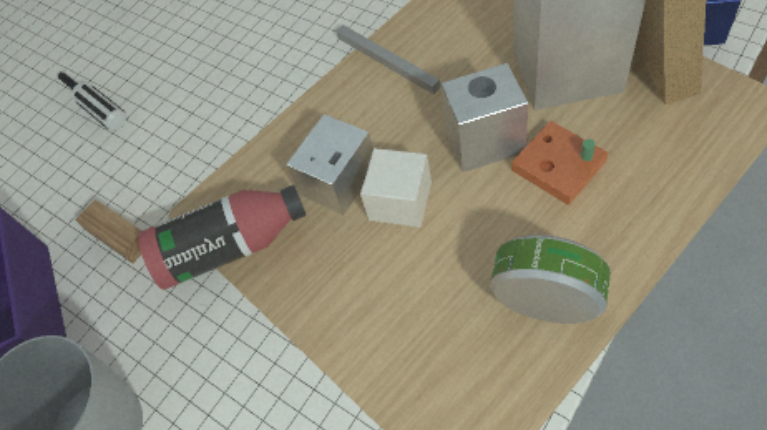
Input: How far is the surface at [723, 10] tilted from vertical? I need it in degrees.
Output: 1 degree
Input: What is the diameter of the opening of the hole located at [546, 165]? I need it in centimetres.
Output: 1.3 centimeters
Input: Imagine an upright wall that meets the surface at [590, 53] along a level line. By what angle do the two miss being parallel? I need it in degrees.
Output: 0 degrees
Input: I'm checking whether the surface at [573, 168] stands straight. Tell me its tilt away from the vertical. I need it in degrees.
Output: 90 degrees
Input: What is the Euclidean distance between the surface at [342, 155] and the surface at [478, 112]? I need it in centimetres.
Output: 12.3 centimeters
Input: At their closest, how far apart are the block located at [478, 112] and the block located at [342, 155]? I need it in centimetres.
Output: 7.2 centimeters
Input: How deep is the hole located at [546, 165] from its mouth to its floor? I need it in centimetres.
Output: 0.7 centimeters
